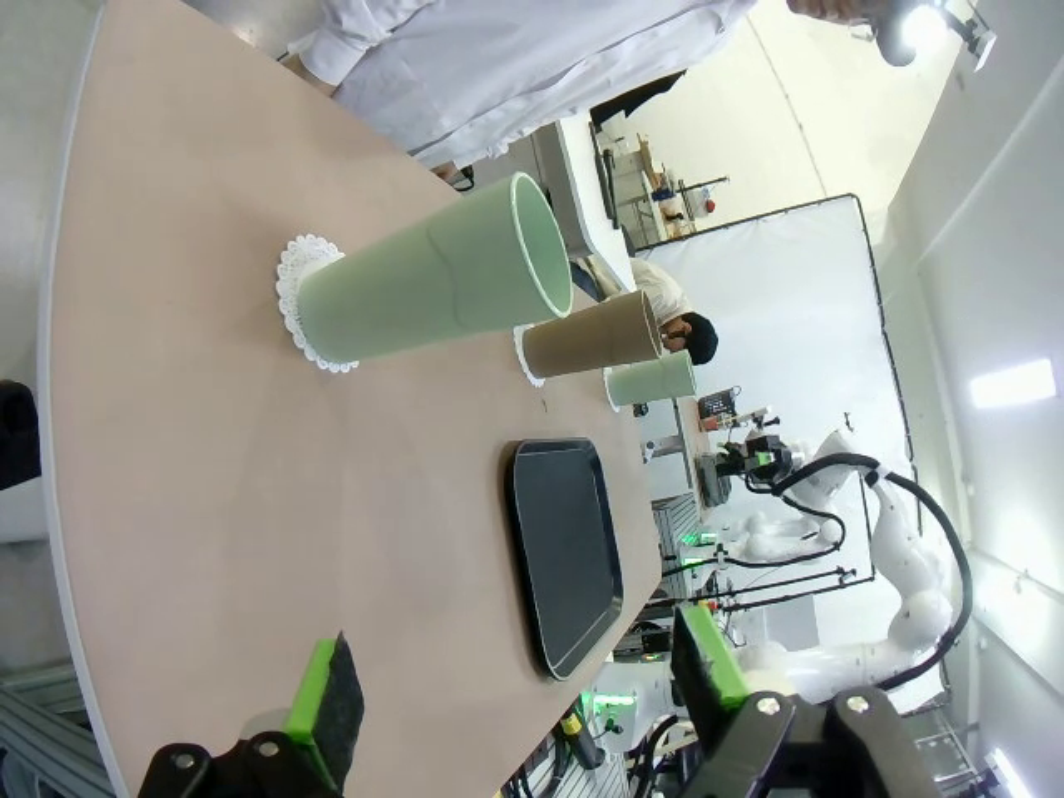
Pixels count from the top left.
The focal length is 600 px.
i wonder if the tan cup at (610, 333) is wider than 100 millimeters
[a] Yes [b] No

b

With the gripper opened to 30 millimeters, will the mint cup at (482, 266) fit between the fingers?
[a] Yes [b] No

b

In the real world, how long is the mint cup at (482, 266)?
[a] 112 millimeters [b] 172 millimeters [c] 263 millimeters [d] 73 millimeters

b

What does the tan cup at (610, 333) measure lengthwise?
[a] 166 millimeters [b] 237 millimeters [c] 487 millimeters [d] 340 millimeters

a

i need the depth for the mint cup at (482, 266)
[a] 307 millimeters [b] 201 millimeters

a

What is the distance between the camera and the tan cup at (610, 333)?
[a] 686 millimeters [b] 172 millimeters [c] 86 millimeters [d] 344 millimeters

a

